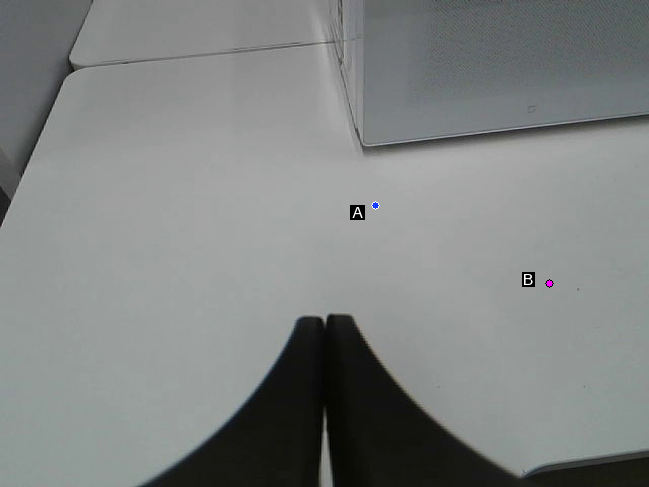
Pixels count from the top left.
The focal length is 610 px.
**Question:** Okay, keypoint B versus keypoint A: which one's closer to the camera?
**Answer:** Keypoint B.

